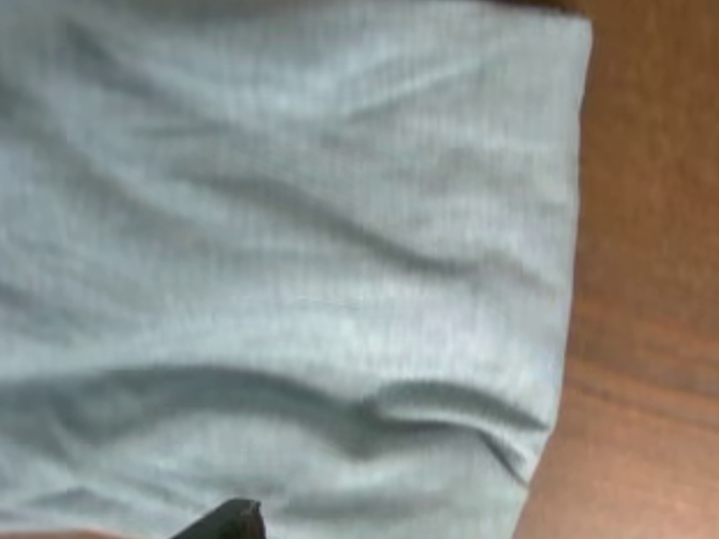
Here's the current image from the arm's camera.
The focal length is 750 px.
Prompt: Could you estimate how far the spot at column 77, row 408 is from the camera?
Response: 24.6 cm.

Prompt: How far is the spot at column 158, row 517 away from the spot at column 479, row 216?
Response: 13.5 cm.

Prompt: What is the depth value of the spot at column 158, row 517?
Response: 24.5 cm.

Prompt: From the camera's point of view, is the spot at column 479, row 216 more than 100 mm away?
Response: Yes.

